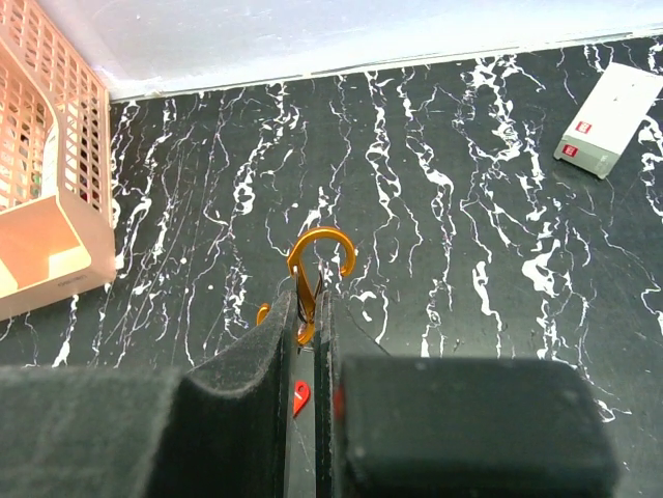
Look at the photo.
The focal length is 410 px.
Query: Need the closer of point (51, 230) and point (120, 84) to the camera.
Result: point (51, 230)
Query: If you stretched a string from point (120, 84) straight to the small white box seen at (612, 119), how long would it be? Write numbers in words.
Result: six hundred thirteen millimetres
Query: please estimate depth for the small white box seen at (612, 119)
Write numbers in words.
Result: three hundred ninety-one millimetres
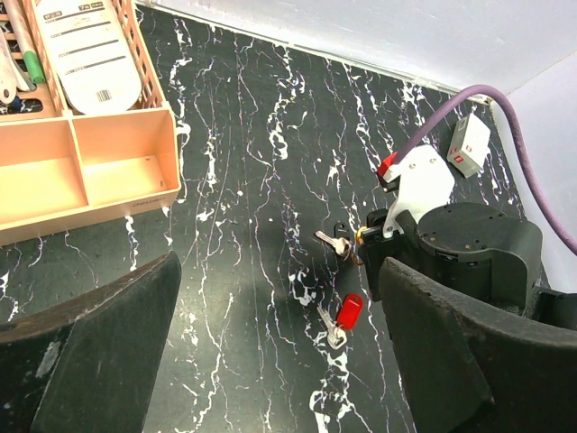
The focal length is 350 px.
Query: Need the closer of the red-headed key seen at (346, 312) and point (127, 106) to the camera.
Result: point (127, 106)
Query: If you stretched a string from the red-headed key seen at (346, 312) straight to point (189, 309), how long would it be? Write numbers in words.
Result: one hundred eighty-seven millimetres
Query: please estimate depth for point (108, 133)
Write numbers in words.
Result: three hundred seventeen millimetres
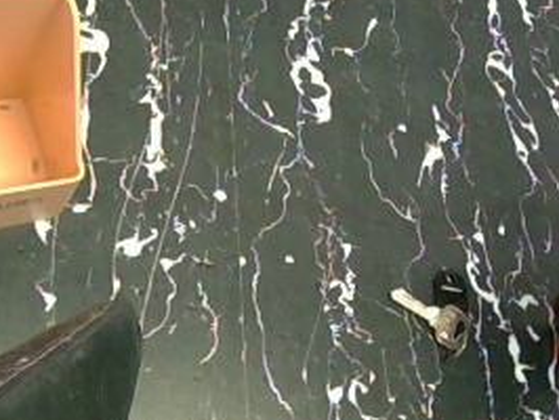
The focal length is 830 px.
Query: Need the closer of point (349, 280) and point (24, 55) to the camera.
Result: point (24, 55)
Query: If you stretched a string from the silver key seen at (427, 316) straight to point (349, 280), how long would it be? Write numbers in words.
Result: fifty-one millimetres
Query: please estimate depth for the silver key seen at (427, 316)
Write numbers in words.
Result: four hundred fifty-eight millimetres
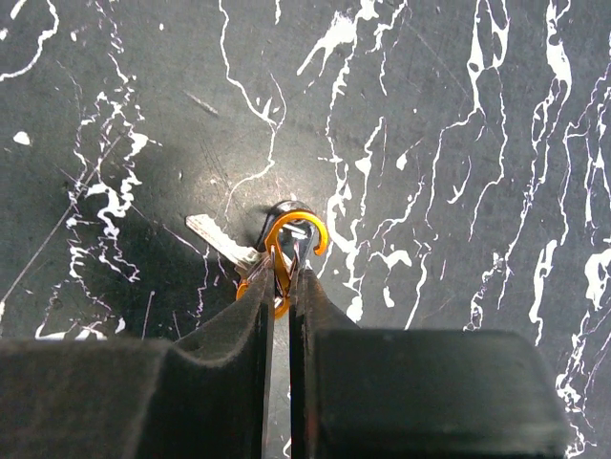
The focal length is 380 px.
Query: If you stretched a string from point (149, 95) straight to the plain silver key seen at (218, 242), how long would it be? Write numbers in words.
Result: sixty-two millimetres
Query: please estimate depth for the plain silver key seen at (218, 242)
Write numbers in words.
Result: one hundred fifty-five millimetres
